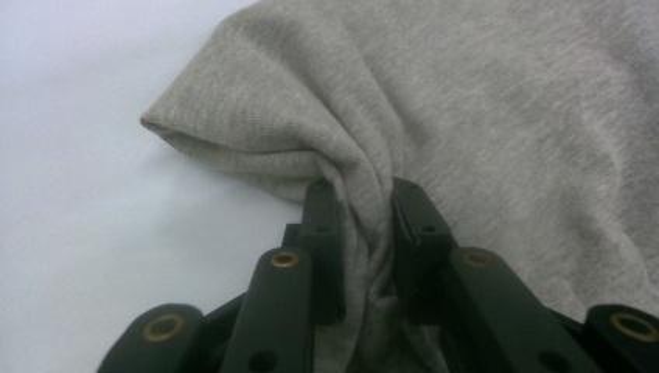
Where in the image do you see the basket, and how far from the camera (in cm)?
No basket in view

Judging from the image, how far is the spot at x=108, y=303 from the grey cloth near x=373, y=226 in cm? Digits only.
7.9

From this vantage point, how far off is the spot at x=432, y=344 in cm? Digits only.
8.2

